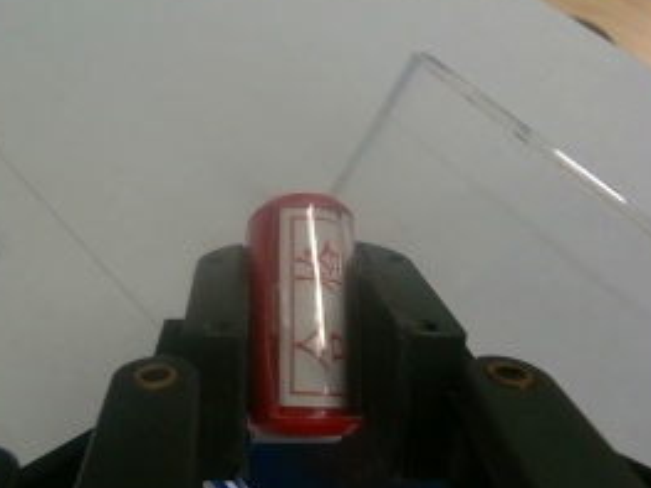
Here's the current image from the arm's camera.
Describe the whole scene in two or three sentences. A dark gripper holds a small red cylinder with a pale label bearing red characters between its two jaws. Behind it is a plain whitish surface with a clear, shiny edge running across the upper right. A bit of light brown, wood-like surface shows in the top right corner.
I need the actual distance from the red stamp at 300,323 to point 637,221, not the on-screen one. 23.4 centimetres
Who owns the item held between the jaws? The photo can't tell us who owns it.
Distance of point 28,92 relative to point 87,343? 13.1 centimetres
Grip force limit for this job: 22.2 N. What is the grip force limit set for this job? 22.2 N
How far would I have to move to get from point 461,385 to point 33,271 in a straight line? 18.3 centimetres
Range to the red stamp at 300,323? 9.1 centimetres
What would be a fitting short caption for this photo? Gripper holding a labelled red cylinder
